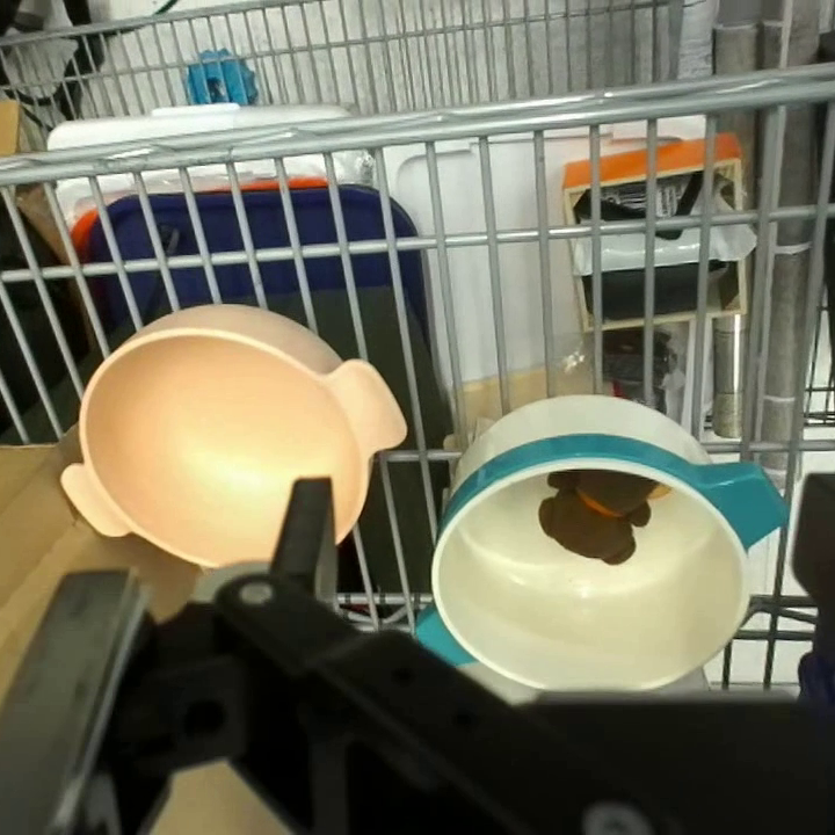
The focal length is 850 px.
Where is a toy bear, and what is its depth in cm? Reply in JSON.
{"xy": [590, 517], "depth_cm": 35.4}
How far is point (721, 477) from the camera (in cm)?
31.3
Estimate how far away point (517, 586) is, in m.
0.38
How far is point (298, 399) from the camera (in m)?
0.35
